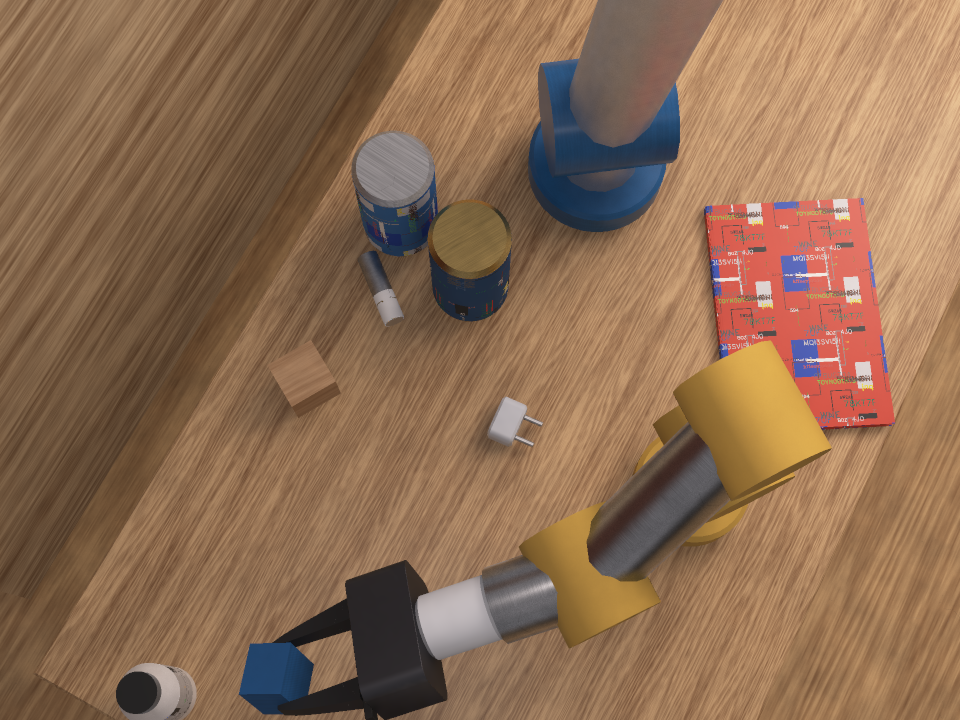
The picture puts the surface at [497, 287] at a depth of 106.6 cm.
Comparing the charger at [510, 423] and the block at [275, 676], the smaller distance from the camera belongs to the block.
Between the bottle at [156, 693] and the surface at [265, 201], the one more in the foreground is the bottle at [156, 693].
As the crow flies, the surface at [592, 65] to the charger at [510, 423] is 32.6 cm.
Seen from the camera, the can at [395, 191] lies at a depth of 103.3 cm.
In this image, the depth of the surface at [797, 281] is roughly 113.2 cm.
